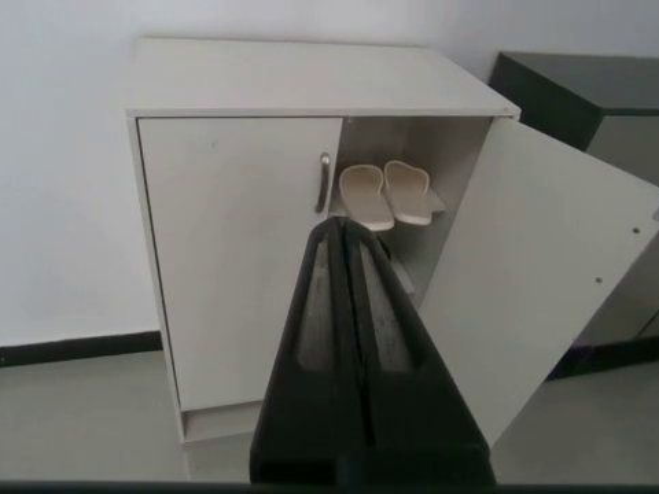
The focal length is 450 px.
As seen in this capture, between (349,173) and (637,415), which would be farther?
(637,415)

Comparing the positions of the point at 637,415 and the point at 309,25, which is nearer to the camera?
the point at 309,25

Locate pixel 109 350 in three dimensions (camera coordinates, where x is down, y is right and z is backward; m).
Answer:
(0.233, -0.496, -0.981)

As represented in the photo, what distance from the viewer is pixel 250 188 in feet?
1.711

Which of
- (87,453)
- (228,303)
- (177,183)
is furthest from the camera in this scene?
(87,453)

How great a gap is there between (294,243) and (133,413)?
1.949ft

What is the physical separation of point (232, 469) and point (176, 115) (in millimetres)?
710

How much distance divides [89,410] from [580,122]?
1021 millimetres

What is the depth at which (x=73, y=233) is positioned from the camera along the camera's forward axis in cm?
78.7

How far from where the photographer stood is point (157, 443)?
87.4 centimetres

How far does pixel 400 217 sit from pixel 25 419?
0.840 m

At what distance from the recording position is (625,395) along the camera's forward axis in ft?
3.797

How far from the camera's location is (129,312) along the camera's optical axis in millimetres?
940

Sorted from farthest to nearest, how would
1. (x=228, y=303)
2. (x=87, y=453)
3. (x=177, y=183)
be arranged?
(x=87, y=453), (x=228, y=303), (x=177, y=183)

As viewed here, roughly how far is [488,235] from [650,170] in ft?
0.954

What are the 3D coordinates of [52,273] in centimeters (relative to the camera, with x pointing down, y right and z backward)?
(5.1, -52.9, -82.7)

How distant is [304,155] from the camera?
20.42 inches

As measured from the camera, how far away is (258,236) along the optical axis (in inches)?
22.55

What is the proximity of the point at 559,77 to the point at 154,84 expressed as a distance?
59.1cm

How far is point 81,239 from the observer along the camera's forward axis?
79.8 centimetres

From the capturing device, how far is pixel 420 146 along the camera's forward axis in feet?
2.654

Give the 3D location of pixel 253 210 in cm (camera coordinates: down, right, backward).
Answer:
(-4.4, -9.3, -54.2)

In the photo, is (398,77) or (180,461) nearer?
(398,77)
